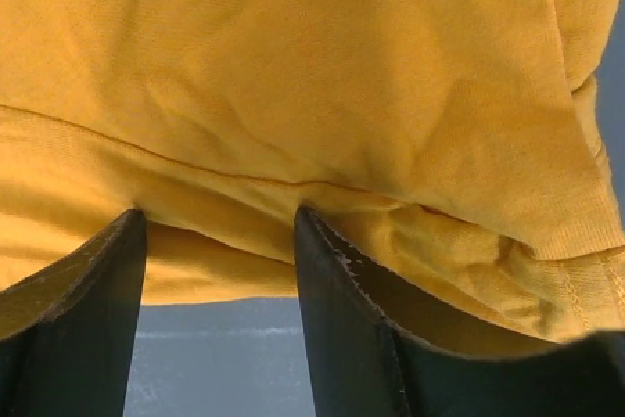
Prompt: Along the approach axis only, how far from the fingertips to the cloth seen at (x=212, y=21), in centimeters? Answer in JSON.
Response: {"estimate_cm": 1.9}

